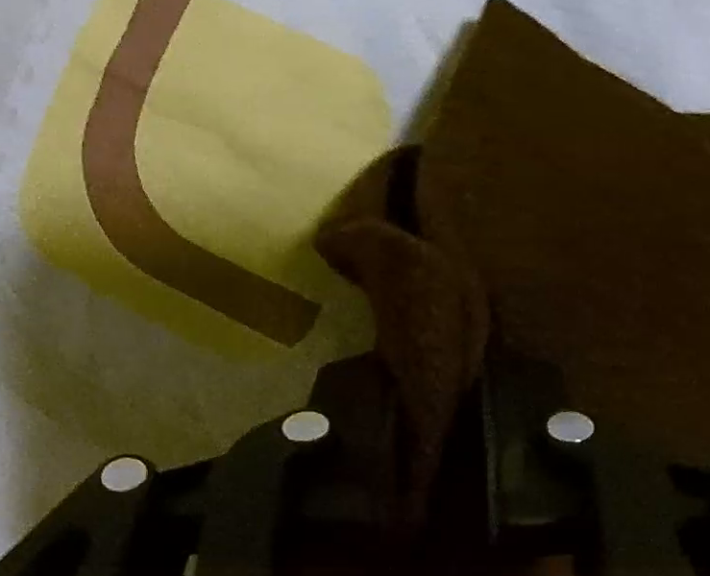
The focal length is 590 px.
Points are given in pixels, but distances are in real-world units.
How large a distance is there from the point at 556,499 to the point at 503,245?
2.65 inches

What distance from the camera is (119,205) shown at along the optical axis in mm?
136

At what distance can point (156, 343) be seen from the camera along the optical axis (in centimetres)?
13.9

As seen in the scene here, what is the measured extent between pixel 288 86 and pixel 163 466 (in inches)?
3.94

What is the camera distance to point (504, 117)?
126 millimetres

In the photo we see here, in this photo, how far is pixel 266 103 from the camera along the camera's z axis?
5.13 inches

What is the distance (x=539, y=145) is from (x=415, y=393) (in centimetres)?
6.5

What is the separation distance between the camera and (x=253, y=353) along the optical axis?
13.8 cm

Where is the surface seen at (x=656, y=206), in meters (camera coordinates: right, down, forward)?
(0.073, -0.018, 0.129)

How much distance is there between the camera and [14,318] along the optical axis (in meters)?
0.14

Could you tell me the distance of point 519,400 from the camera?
0.313ft

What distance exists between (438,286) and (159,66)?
8.5 cm

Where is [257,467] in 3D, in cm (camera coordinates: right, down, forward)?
(-1.4, 2.6, 8.1)

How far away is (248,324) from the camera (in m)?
0.14

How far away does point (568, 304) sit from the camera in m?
0.13

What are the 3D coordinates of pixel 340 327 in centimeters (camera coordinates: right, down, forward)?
(-0.3, 0.9, 13.7)

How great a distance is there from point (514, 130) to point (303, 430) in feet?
0.27
